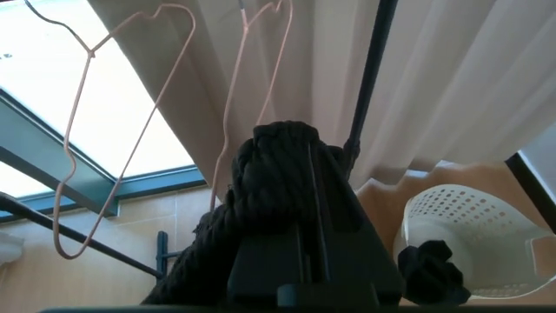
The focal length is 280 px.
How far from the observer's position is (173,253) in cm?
131.7

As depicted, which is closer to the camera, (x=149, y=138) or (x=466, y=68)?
(x=466, y=68)

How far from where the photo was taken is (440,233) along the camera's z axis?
1.254 metres

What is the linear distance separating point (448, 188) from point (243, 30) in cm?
96.1

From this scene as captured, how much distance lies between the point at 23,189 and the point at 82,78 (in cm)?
91.5

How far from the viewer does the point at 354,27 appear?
0.626 m

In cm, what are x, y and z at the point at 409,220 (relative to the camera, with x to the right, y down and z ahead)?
(59.8, 28.2, 125.4)

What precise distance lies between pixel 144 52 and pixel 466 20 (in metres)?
0.715

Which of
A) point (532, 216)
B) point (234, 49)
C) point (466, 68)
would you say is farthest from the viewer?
point (532, 216)

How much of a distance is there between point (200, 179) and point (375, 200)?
2.903 feet

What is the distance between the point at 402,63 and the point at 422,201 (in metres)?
0.629

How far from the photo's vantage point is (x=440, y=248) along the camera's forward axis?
1.216 metres

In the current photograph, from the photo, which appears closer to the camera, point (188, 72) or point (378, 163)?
point (188, 72)

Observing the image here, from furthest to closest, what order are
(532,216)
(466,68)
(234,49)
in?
(532,216), (466,68), (234,49)

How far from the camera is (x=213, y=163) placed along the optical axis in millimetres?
981

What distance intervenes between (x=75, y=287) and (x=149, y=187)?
0.546 m

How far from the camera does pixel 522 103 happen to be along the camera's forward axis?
3.187ft

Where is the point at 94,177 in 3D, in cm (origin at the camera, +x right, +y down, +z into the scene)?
(-87.0, 9.8, 134.3)

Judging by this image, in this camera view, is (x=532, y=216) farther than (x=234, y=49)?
Yes

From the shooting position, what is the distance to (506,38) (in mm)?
694

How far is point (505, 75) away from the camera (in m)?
0.820

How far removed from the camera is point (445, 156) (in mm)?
1269

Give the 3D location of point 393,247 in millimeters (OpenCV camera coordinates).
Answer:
(519, 398, 1241)
